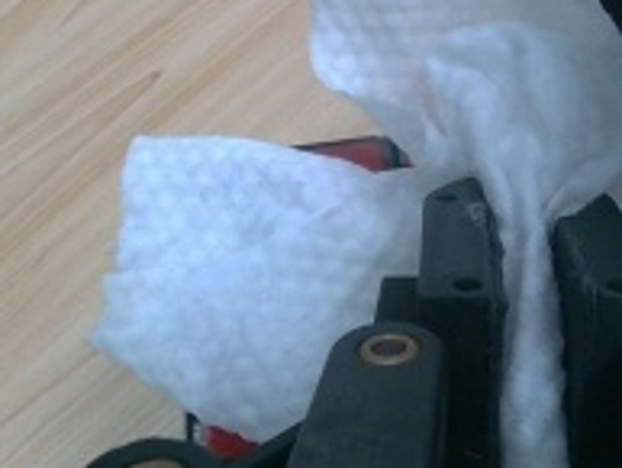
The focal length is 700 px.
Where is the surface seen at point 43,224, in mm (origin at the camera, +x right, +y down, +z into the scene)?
(-82, -3, 239)

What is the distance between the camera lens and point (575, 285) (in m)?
0.079

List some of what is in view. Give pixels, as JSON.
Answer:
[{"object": "white embossed wet wipe", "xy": [417, 146]}]

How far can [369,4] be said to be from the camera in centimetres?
11.7

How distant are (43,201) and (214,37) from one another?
80 millimetres

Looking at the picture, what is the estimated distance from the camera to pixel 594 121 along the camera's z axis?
0.093 meters

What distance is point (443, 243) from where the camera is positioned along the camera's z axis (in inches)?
3.46

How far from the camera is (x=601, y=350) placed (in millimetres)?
73

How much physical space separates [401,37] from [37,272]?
0.511 ft

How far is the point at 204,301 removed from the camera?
13.1 cm

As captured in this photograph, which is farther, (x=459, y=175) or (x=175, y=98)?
(x=175, y=98)

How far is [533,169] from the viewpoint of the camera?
0.303 feet

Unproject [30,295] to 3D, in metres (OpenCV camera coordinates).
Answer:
(-0.081, 0.018, 0.228)

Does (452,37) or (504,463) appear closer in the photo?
(504,463)

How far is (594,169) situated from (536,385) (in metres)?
0.032

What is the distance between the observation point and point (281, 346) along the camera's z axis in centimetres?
12.1

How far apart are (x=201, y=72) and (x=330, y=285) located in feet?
0.508
